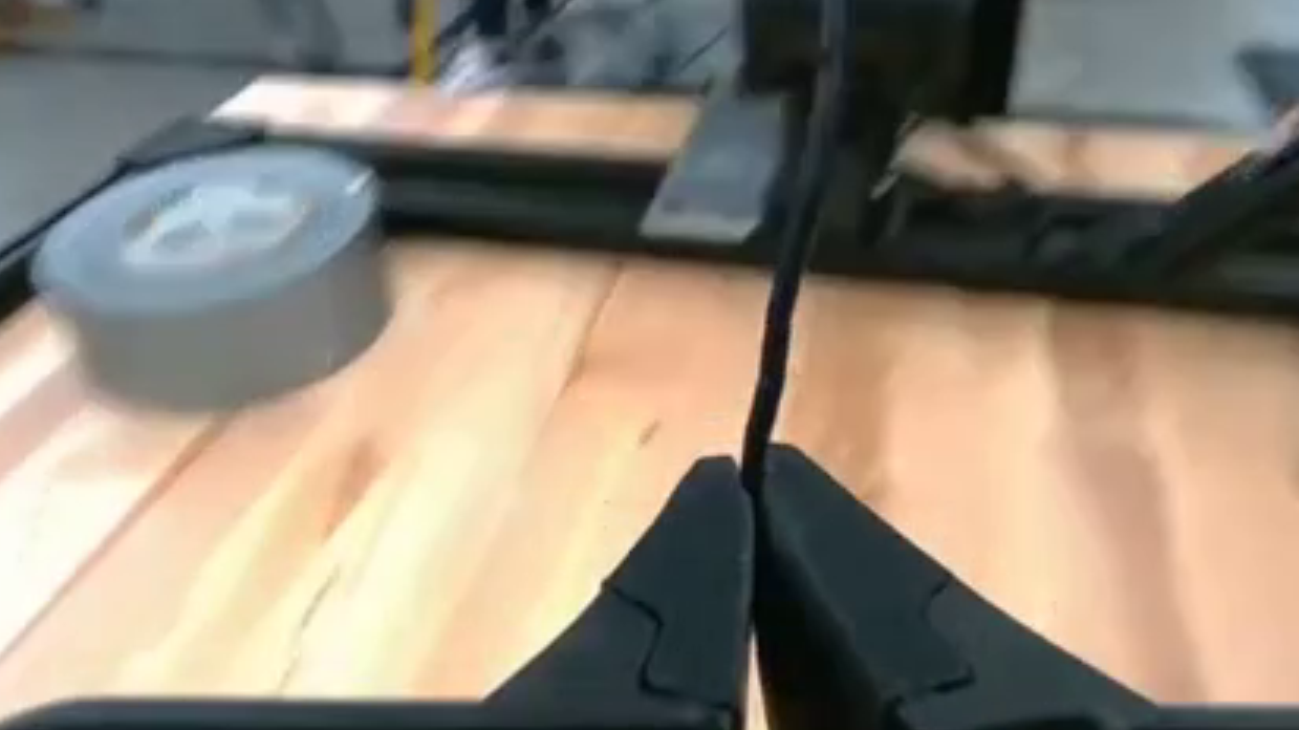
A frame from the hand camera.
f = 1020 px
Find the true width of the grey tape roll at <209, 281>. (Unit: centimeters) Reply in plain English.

The width across the grey tape roll at <209, 281> works out to 12.6 cm.

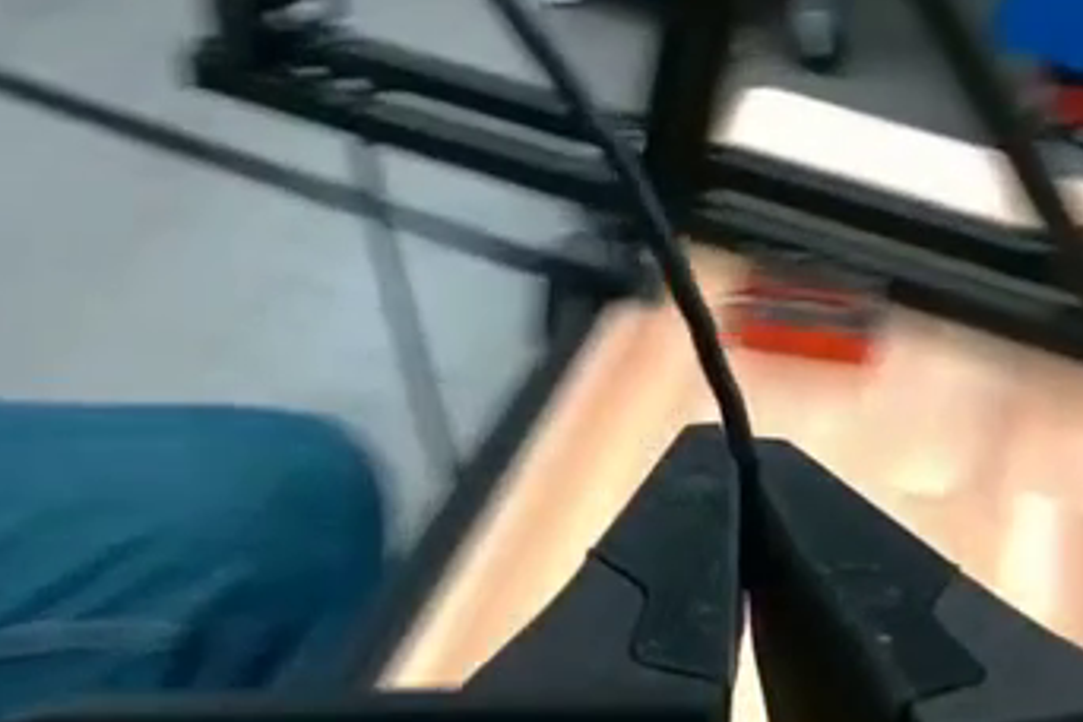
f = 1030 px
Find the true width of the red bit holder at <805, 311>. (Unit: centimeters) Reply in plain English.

The width across the red bit holder at <805, 311> works out to 6.8 cm.

